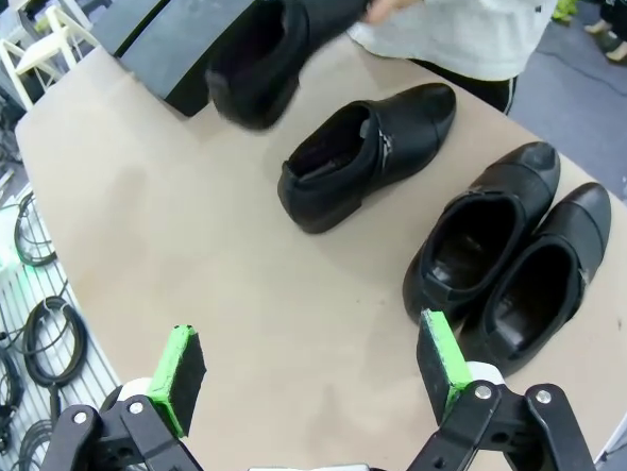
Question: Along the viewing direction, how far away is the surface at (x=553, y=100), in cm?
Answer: 149.7 centimeters

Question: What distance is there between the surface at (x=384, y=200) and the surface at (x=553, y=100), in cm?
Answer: 160.1 centimeters

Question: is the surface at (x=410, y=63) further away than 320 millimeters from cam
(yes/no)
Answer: yes

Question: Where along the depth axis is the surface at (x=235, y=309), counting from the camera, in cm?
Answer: 42.2 centimeters

